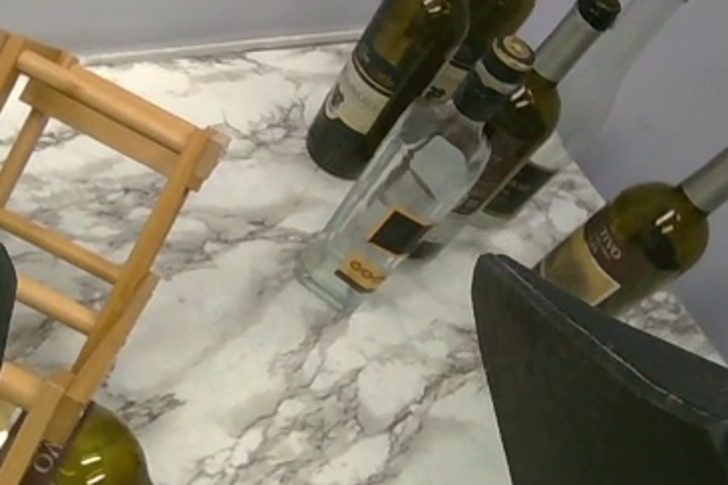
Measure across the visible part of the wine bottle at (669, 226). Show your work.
Physical size ~ 6.7 cm
Opposite edges: (638, 186), (697, 261)
Size in the image = sqrt((697 - 638)**2 + (261 - 186)**2) = 95 px
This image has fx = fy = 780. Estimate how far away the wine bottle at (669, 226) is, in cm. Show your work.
Depth = focal length * physical size / size in the image = 780 * 6.7 / 95 = 55.0 cm
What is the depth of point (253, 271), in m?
0.652
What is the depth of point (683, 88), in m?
0.827
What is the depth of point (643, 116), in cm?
86.8
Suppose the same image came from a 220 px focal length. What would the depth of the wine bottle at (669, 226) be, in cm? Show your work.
Depth = focal length * physical size / size in the image = 220 * 6.7 / 95 = 15.5 cm
